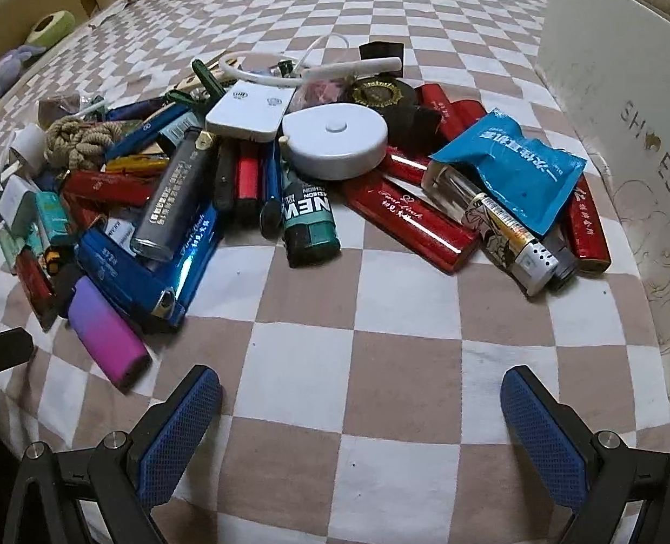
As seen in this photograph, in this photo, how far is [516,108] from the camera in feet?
0.61

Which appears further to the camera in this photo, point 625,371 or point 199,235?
point 199,235

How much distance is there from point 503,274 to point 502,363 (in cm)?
3.9

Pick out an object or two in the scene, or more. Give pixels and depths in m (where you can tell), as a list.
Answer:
- box (657, 145)
- bed (386, 334): 0.119 m

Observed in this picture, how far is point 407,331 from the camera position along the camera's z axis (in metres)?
0.12

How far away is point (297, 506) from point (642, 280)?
184 mm

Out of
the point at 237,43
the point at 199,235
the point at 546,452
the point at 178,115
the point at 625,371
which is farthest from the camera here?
the point at 237,43

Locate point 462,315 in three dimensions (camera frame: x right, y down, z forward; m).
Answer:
(0.048, 0.016, 0.119)

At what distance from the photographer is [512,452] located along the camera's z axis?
8.9 cm

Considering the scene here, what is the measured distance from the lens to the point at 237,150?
0.513ft

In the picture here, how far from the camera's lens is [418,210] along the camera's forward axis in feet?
0.46

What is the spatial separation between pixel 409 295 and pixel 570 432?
7.8 centimetres

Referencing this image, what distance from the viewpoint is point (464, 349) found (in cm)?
11.2

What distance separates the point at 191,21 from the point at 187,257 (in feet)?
1.63

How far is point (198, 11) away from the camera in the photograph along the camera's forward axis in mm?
419

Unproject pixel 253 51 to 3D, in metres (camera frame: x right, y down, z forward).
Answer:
(-0.084, -0.216, 0.270)

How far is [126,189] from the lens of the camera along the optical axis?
0.15m

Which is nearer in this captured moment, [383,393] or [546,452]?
[546,452]
